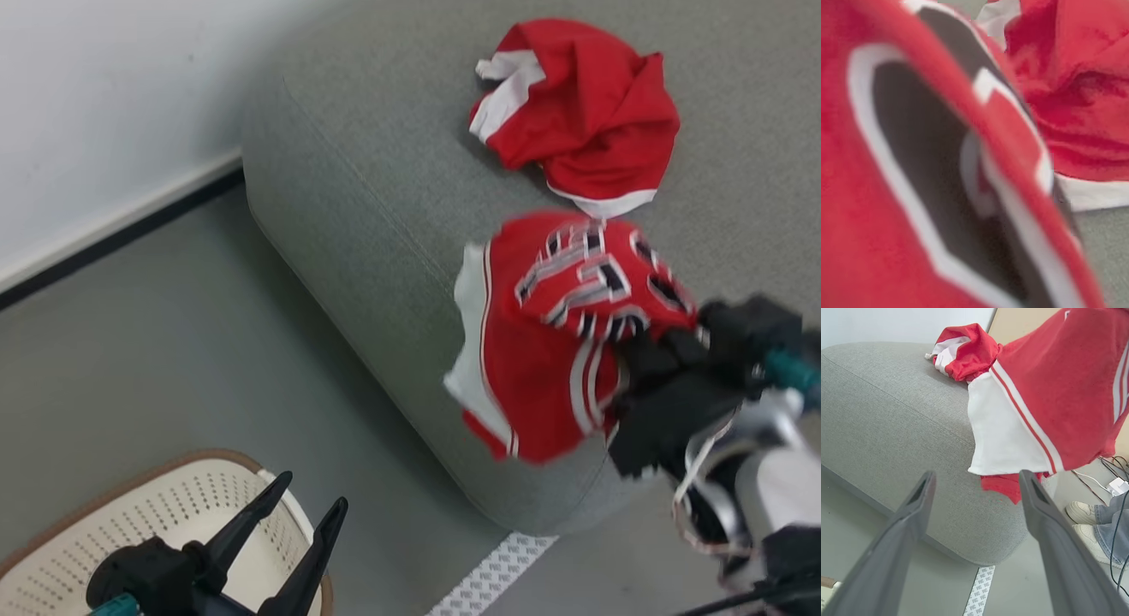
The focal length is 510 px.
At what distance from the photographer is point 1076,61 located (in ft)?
1.003

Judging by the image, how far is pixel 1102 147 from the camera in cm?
31.4

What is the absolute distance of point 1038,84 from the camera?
1.045ft

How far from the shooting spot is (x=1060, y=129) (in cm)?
31.1
